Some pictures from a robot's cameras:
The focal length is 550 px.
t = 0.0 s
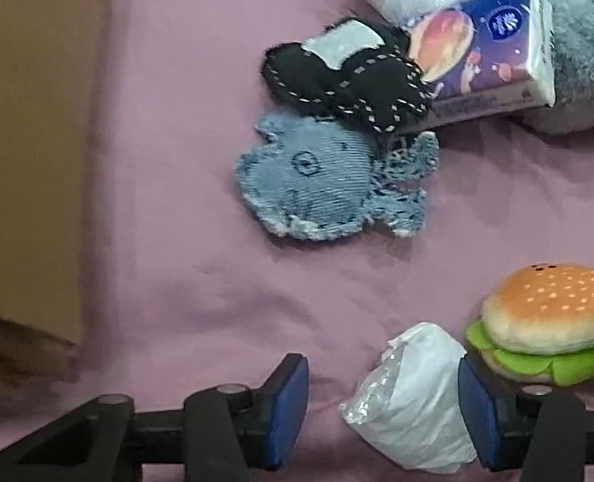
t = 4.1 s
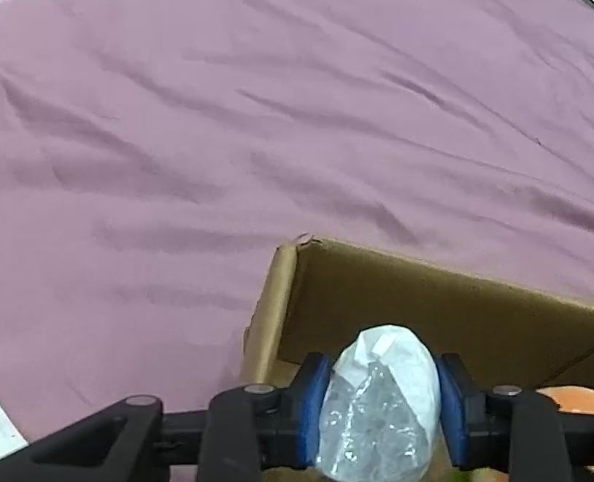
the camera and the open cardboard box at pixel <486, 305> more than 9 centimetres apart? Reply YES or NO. YES
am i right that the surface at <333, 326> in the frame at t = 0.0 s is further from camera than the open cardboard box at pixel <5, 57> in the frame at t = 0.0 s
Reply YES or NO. YES
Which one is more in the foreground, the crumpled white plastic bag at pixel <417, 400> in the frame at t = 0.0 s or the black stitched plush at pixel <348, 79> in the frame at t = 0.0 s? the crumpled white plastic bag
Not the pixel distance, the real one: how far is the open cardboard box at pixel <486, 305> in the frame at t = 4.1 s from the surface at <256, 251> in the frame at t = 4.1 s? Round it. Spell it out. thirteen centimetres
